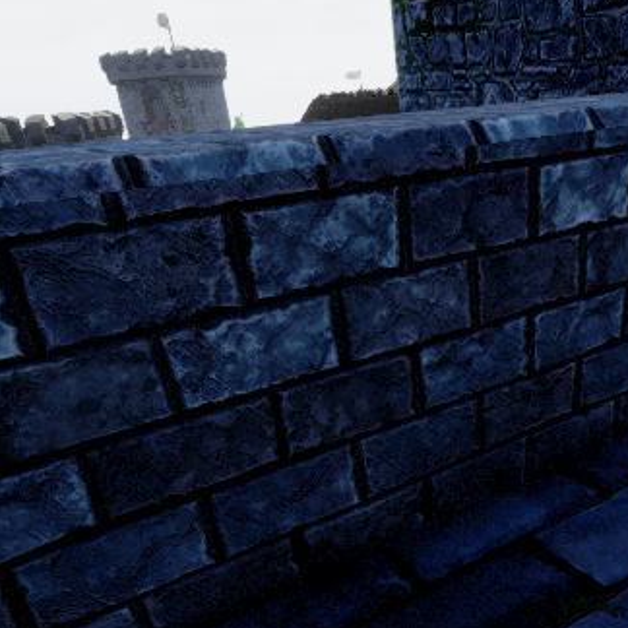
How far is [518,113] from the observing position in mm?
1593

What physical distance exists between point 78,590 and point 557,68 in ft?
24.9

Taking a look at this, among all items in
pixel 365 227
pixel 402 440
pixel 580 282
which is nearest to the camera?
pixel 365 227

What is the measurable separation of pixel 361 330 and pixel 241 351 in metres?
0.28

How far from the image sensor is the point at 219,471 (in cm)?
136

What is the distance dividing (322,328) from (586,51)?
6.80 meters

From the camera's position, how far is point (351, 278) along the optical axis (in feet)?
4.55

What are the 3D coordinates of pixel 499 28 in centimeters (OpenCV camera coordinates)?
(233, -344, 803)

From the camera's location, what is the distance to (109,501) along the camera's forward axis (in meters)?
1.28

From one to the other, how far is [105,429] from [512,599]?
3.20ft

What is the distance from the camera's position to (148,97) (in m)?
91.0

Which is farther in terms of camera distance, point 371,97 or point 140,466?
point 371,97

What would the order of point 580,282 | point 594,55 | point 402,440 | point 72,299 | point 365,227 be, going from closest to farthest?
point 72,299 < point 365,227 < point 402,440 < point 580,282 < point 594,55

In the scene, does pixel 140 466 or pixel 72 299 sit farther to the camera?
pixel 140 466

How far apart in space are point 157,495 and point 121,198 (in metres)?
0.58

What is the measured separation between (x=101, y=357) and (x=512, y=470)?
115 centimetres

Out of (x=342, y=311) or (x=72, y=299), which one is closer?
(x=72, y=299)

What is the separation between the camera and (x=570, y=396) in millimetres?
1764

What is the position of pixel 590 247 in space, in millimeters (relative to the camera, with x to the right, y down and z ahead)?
(762, -184, 1656)

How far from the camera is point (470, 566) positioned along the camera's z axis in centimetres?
148

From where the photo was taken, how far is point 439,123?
145cm

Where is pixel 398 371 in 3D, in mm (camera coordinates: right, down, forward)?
(207, 142, 1488)

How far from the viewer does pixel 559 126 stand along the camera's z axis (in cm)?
154
